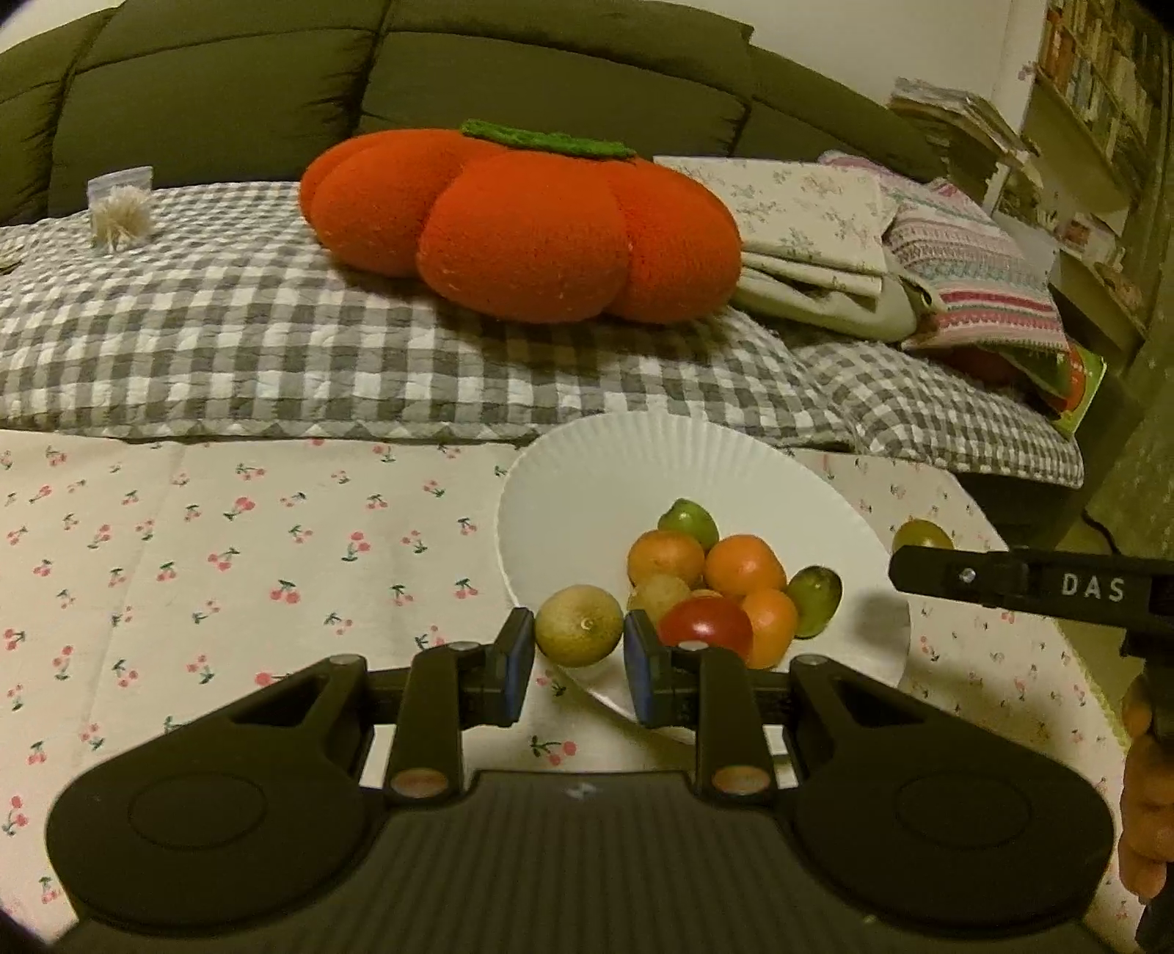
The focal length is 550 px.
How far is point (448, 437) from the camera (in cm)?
31.3
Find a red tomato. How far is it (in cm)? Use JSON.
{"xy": [715, 621], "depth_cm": 20.1}
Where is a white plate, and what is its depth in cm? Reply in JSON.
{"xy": [596, 481], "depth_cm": 29.1}
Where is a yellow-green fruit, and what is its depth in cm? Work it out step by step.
Pixel: (580, 621)
Endpoints: (579, 585), (579, 666)
Size in pixels = 666 - 585 = 81 px
Actual size ≈ 2.4 cm
Depth = focal length · actual size / size in pixels = 550 · 2.4 / 81 = 16.3 cm
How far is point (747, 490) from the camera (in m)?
0.316
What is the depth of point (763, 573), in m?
0.246
